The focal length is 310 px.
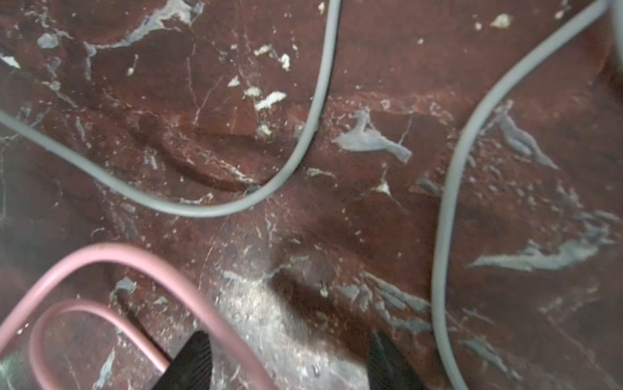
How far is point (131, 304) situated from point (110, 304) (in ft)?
0.040

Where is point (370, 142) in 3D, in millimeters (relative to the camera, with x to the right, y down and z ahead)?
(20, -17, 109)

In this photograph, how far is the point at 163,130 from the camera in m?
0.126

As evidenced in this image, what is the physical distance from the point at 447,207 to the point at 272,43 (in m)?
0.080

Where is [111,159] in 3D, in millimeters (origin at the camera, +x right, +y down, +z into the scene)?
(-91, -15, 134)

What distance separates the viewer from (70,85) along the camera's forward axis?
0.441ft

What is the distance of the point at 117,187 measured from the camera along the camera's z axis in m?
0.134

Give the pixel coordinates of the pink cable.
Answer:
(148, 267)

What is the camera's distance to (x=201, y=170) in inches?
4.89

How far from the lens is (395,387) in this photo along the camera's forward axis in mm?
76

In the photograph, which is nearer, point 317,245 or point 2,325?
point 317,245

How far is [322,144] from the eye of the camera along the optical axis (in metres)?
0.113

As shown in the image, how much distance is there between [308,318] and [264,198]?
0.045m

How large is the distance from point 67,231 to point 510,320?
185 mm

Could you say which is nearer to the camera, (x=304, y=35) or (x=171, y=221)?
(x=304, y=35)

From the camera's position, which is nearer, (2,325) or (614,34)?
(614,34)

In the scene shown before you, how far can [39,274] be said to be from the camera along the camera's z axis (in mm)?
151

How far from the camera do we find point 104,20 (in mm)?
127
